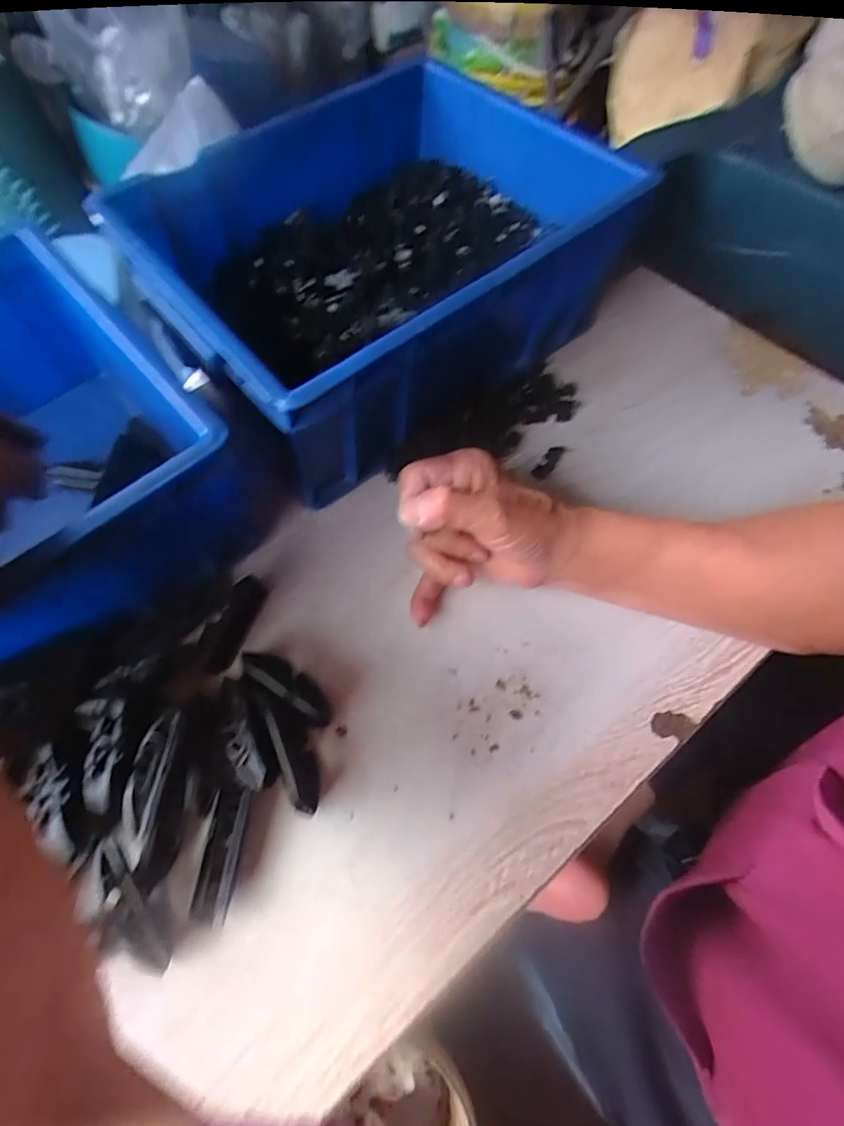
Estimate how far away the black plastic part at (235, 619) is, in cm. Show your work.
Edges: (258, 579), (206, 672)
Actual size ≈ 7.4 cm
Size in pixels = √((258 - 206)² + (672 - 579)²) = 107 px
Focal length ≈ 500 px
Depth = focal length × actual size / size in pixels = 500 × 7.4 / 107 = 34.6 cm
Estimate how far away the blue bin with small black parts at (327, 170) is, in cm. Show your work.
Edges: (276, 430), (659, 173)
Actual size ≈ 37.2 cm
Size in pixels = √((659 - 276)² + (430 - 173)²) = 461 px
Depth = focal length × actual size / size in pixels = 500 × 37.2 / 461 = 40.3 cm
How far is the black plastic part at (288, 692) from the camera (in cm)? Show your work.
Edges: (242, 654), (332, 719)
Actual size ≈ 7.2 cm
Size in pixels = √((332 - 242)² + (719 - 654)²) = 111 px
Depth = focal length × actual size / size in pixels = 500 × 7.2 / 111 = 32.4 cm
